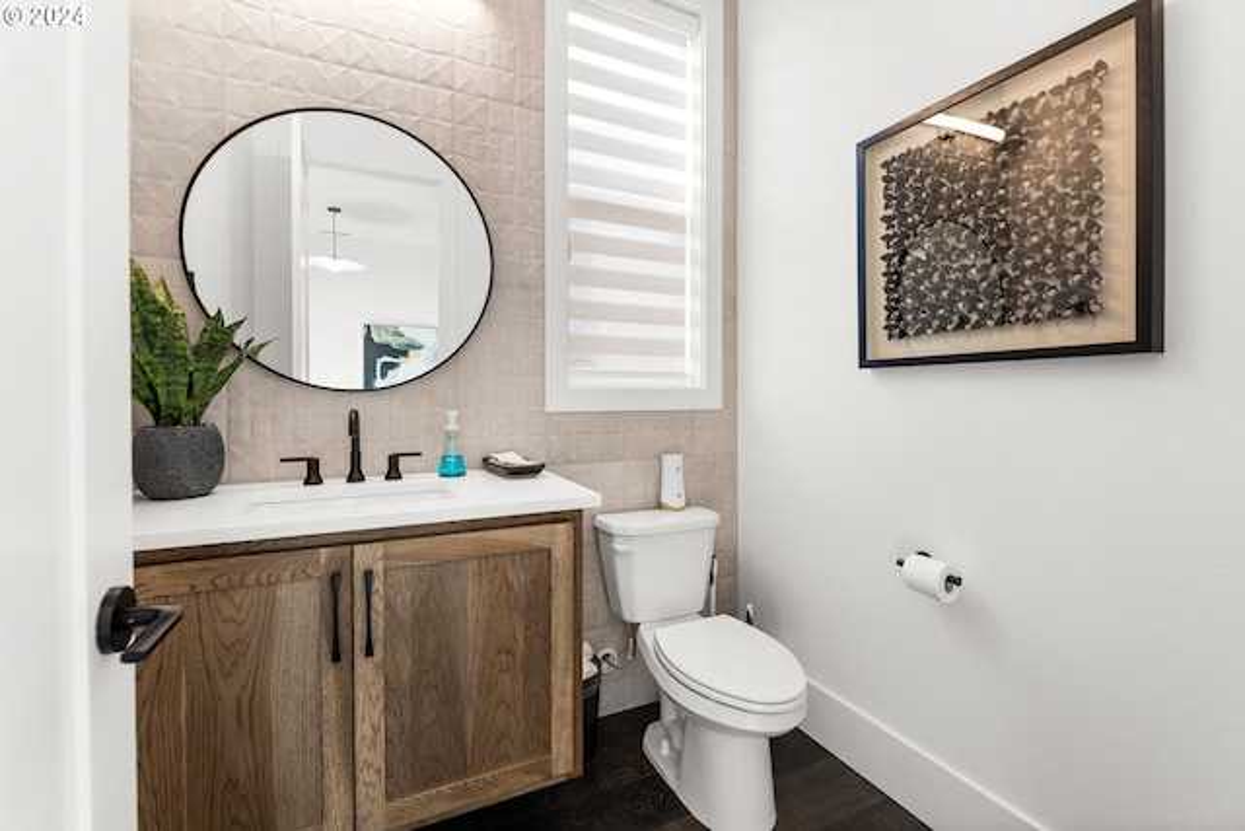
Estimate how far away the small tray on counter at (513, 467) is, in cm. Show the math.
Opposite edges: (481, 462), (544, 469)
Real size ≈ 18.4 cm
Size in pixels = √((544 - 481)² + (469 - 462)²) = 63 px
Focal length ≈ 590 px
Distance from the camera = focal length · real size / size in pixels = 590 · 18.4 / 63 = 172.3 cm
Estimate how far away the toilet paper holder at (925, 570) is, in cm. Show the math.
Opposite edges: (896, 559), (960, 587)
Real size ≈ 17.4 cm
Size in pixels = √((960 - 896)² + (587 - 559)²) = 70 px
Distance from the camera = focal length · real size / size in pixels = 590 · 17.4 / 70 = 146.7 cm
